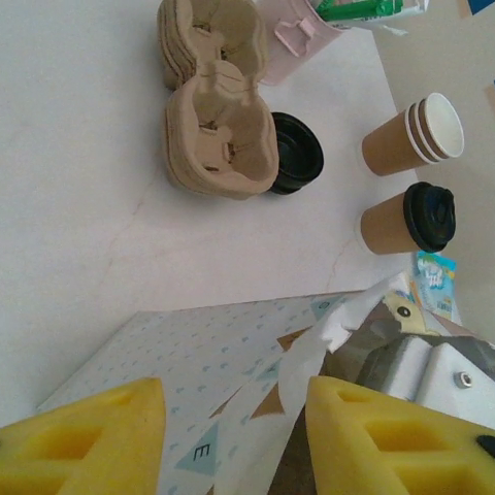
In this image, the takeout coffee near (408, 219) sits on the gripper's right.
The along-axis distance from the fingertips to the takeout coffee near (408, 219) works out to thirty-eight centimetres.
